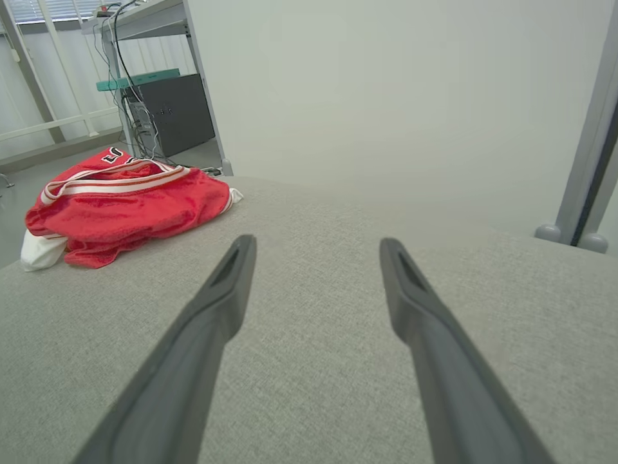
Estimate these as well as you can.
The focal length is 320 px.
(1) Farther one, the surface at 214,435 or the garment located at 123,209?
1) the garment located at 123,209
2) the surface at 214,435
Solution: 1)
(2) The surface at 348,220 vs the surface at 481,98: is the first one nearer the camera?
1) No
2) Yes
Solution: 2)
(3) Compute the depth of the surface at 66,22 in camera coordinates.
1) 48.0 centimetres
2) 215.2 centimetres
3) 79.1 centimetres
4) 130.5 centimetres
Solution: 2)
(4) Where along the depth axis is the surface at 69,354, counting from the camera?
1) 54.2 centimetres
2) 26.0 centimetres
Solution: 2)
(5) How far back from the lens is the surface at 548,319?
1) 5.2 centimetres
2) 10.8 centimetres
3) 22.4 centimetres
Solution: 3)
(6) Looking at this photo, what's the depth of the surface at 552,58?
1) 44.5 centimetres
2) 26.6 centimetres
Solution: 1)
